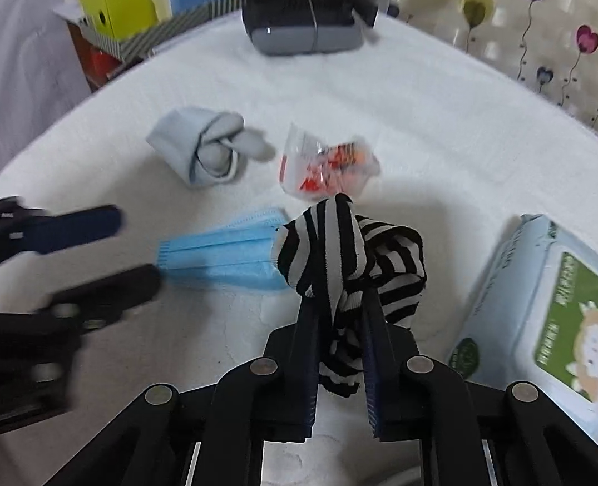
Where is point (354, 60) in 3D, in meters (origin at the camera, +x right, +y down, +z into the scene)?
(0.060, -0.205, 0.344)

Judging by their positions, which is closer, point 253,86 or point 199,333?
point 199,333

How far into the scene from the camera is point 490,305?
16.4 cm

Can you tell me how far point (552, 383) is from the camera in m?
0.11

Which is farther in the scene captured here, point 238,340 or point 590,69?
point 590,69

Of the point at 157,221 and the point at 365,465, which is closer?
the point at 365,465

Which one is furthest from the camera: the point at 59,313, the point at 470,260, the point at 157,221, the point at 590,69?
the point at 590,69

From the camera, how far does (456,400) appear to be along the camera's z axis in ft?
0.21

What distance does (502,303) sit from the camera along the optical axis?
0.15 meters

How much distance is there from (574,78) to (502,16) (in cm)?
16.8

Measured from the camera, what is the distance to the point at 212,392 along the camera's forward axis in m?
0.07

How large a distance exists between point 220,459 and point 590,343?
169 mm

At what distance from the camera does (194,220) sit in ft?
0.78

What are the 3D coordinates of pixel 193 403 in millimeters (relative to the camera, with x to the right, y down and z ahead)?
(-26, 38, 72)

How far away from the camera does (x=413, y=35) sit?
379 mm

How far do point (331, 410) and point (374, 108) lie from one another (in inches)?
10.16

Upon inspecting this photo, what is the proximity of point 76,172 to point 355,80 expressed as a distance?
29.2 cm

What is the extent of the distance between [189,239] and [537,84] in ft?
1.91

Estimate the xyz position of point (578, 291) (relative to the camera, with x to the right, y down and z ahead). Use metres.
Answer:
(0.146, 0.030, 0.135)

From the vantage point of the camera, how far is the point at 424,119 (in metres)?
0.29

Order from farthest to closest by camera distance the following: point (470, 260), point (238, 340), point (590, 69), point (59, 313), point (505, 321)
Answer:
point (590, 69), point (470, 260), point (238, 340), point (505, 321), point (59, 313)

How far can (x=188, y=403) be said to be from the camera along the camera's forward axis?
0.236 ft

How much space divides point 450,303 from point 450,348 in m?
0.03
